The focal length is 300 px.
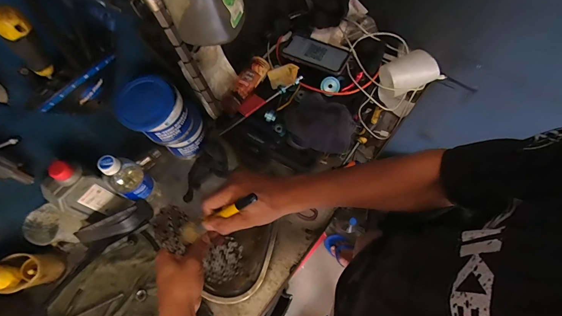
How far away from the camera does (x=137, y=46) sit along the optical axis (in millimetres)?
526

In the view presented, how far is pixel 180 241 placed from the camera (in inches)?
18.50

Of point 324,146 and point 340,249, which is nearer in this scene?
point 324,146

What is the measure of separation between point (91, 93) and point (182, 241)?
269 millimetres

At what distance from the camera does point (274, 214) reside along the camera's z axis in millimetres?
423

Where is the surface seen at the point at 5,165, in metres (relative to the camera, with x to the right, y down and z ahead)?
(-0.397, 0.010, 0.440)

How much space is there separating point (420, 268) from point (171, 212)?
1.167 ft

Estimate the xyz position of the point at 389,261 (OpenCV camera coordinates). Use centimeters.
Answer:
(15.4, 14.6, 42.4)

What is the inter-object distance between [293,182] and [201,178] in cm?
30.6

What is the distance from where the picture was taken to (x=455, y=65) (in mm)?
683

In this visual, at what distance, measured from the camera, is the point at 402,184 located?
15.86 inches

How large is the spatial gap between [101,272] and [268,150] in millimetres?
404

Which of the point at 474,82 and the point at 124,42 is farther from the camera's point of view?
the point at 474,82

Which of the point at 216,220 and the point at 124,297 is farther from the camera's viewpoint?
the point at 124,297

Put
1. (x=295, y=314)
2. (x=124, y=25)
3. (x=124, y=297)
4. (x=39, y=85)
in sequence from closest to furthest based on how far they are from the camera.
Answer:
(x=39, y=85) < (x=124, y=25) < (x=124, y=297) < (x=295, y=314)

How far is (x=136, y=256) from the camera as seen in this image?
60.2 cm

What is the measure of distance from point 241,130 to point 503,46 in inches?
21.56

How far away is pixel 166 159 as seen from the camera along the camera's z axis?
69.0 cm

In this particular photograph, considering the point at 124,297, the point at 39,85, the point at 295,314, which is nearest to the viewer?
the point at 39,85

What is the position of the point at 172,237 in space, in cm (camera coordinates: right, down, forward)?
(-16.5, 11.9, 45.7)

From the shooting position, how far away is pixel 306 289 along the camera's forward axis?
137.2cm

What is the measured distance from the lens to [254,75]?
66.4cm

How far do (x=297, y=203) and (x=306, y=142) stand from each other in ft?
0.674
